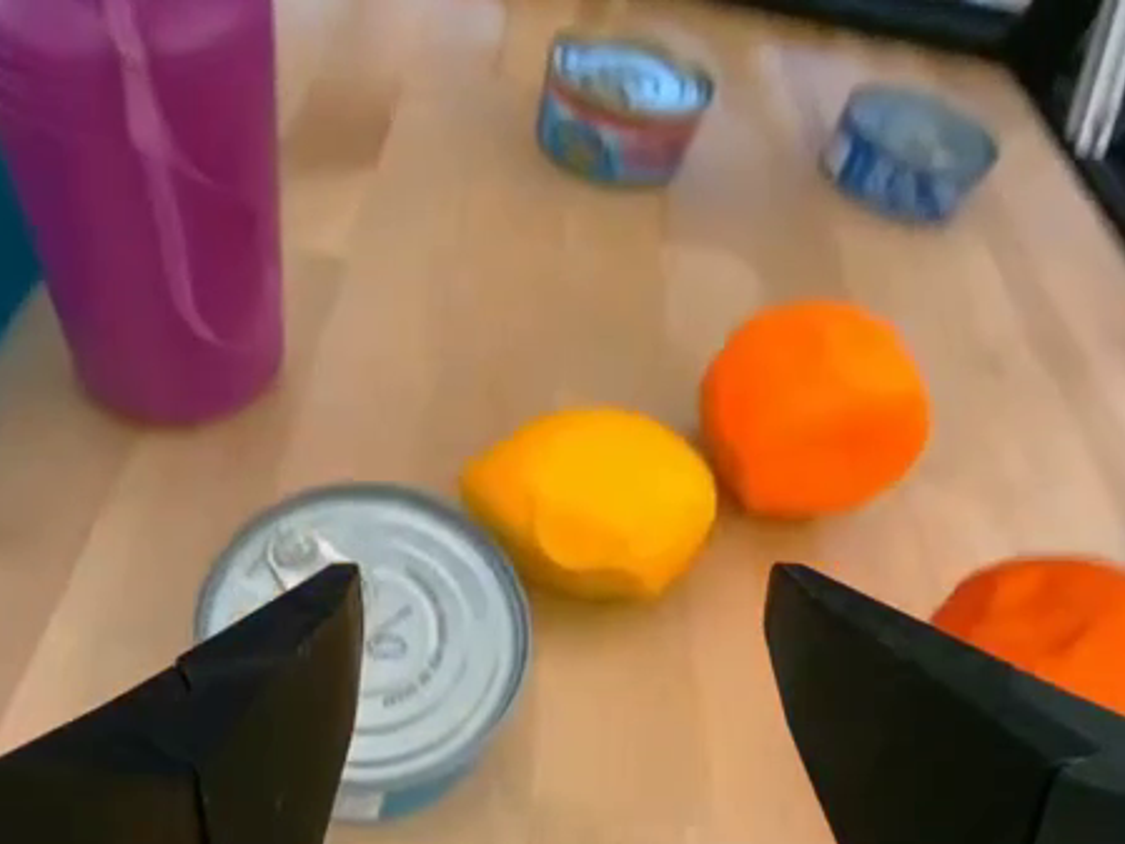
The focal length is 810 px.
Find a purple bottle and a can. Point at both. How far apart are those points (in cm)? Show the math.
Purple bottle: pixel (126, 78), depth ≈ 17.9 cm
Can: pixel (442, 589), depth ≈ 22.0 cm
Offset in the image plane ≈ 13.8 cm
Depth offset = 22.0 − 17.9 = 4.1 cm
Total distance = √(offset in the image plane² + depth offset²) = √(13.8² + 4.1²) = 14.4 cm
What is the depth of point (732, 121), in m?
0.477
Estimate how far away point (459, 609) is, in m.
0.218
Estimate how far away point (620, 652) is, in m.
0.252
